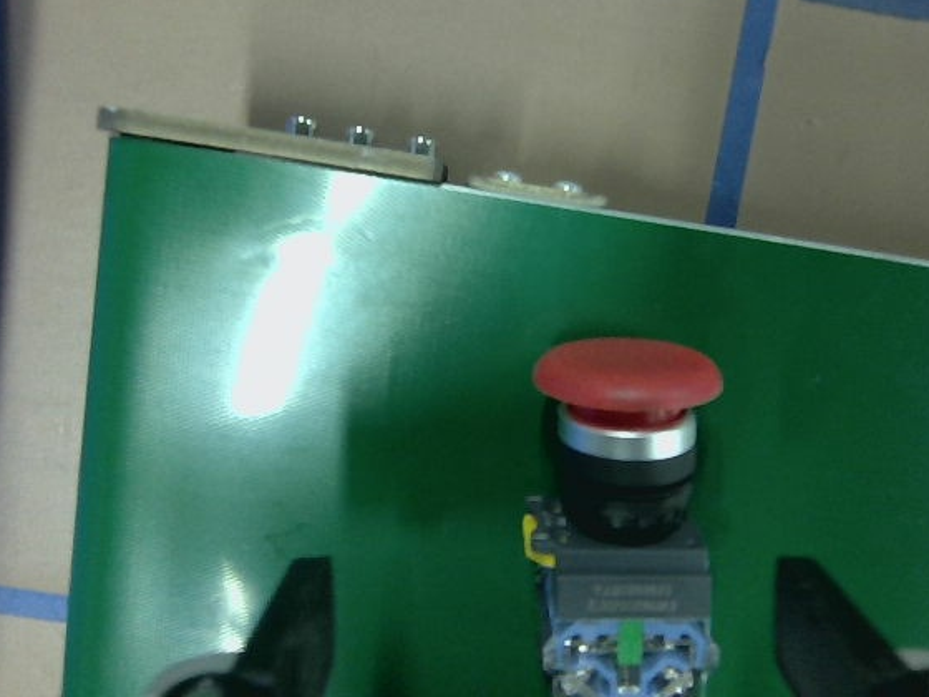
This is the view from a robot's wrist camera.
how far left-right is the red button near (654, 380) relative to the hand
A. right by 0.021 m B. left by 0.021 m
A. right by 0.021 m
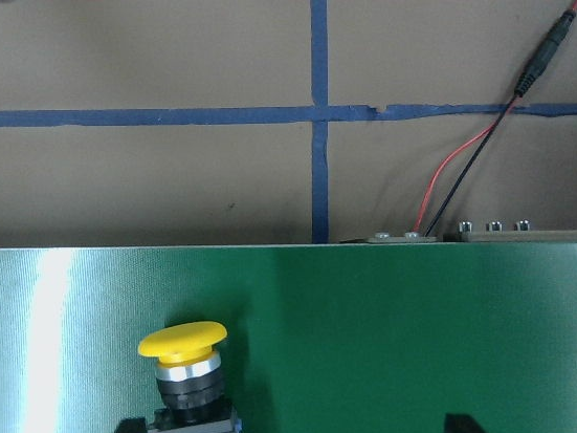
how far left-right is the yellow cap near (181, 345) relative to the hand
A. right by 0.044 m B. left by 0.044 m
B. left by 0.044 m
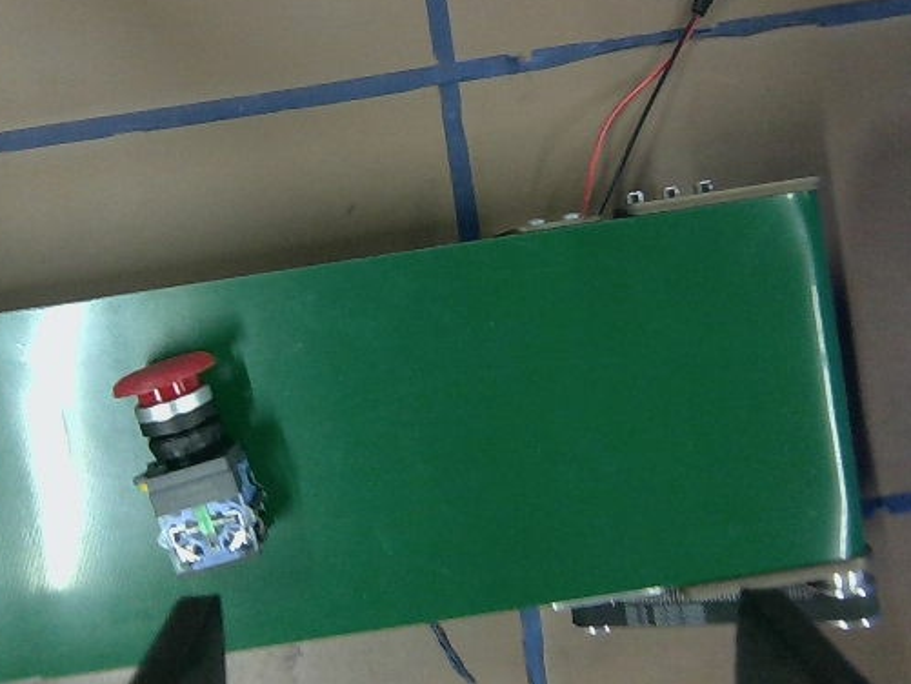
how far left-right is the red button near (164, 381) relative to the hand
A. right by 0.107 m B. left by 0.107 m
B. left by 0.107 m
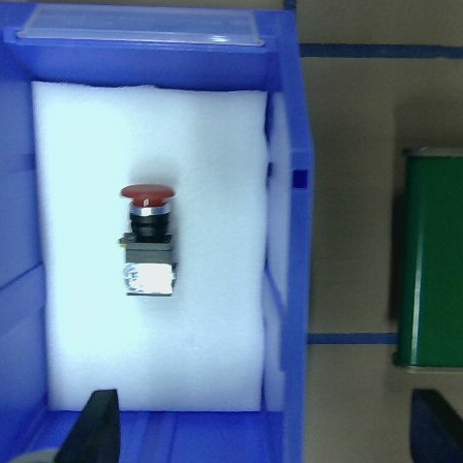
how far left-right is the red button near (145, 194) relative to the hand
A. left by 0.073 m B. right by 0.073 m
A. left by 0.073 m
